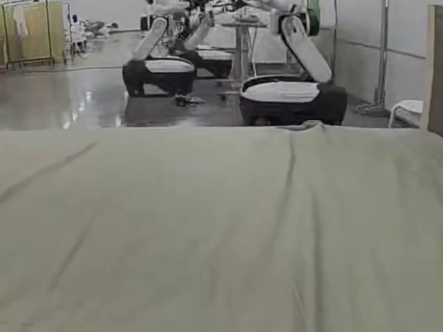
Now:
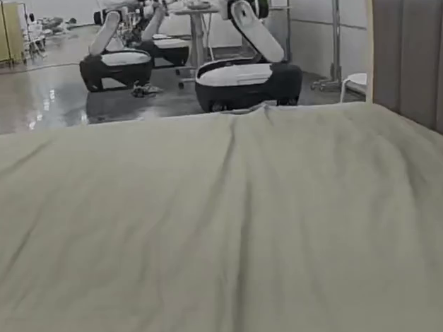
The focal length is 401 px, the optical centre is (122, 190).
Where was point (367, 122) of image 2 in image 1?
[426, 150]
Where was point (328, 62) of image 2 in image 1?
[372, 87]
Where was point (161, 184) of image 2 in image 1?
[223, 194]
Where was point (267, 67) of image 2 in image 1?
[314, 86]
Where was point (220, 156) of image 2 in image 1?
[282, 172]
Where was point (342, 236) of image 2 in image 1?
[413, 266]
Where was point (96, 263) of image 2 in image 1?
[160, 274]
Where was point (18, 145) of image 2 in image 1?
[66, 141]
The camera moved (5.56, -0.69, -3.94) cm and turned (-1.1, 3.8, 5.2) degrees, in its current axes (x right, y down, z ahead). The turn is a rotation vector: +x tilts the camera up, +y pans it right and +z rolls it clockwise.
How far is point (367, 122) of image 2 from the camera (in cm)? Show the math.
In image 1: (426, 150)
Lens distortion: too large to triangulate
Estimated depth ~ 89.4 cm
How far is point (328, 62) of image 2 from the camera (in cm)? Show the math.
In image 1: (372, 87)
Lens distortion: too large to triangulate
Estimated depth ~ 311.5 cm
